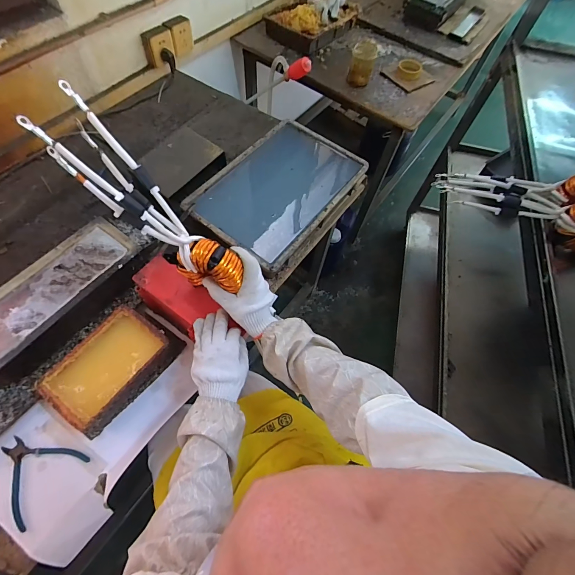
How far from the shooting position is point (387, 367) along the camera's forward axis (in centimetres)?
137.1

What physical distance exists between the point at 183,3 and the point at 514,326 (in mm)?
1395

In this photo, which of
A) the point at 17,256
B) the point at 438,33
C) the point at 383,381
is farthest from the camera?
the point at 438,33

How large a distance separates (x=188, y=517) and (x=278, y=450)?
0.236m

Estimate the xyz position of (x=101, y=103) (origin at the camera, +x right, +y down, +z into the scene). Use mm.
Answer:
(-586, -582, 979)

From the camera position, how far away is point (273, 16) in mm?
1231

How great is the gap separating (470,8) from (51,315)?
2044 mm

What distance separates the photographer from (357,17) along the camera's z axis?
4.423 feet

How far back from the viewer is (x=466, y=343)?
0.924 meters

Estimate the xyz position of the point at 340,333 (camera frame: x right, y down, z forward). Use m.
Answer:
(0.261, 0.230, 1.533)

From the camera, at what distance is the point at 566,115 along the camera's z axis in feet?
2.807

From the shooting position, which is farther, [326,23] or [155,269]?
[326,23]

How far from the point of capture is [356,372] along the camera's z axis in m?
0.450

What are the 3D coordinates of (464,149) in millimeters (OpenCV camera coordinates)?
(782, -612, 1370)

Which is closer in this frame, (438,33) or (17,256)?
(17,256)

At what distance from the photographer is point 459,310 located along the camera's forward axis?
0.955 m

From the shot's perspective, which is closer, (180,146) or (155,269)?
(155,269)

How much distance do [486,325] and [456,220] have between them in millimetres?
505

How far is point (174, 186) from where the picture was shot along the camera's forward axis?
30.49 inches

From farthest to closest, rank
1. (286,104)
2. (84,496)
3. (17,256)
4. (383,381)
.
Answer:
(286,104)
(17,256)
(84,496)
(383,381)

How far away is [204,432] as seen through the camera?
430mm

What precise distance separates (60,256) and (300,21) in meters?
1.230

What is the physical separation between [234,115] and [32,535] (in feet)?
3.662
